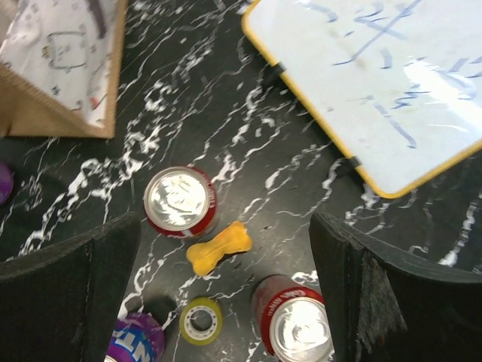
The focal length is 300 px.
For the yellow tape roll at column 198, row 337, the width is 2 inches.
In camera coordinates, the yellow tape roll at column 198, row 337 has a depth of 13 inches.
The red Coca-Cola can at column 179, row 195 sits 10 inches from the camera.
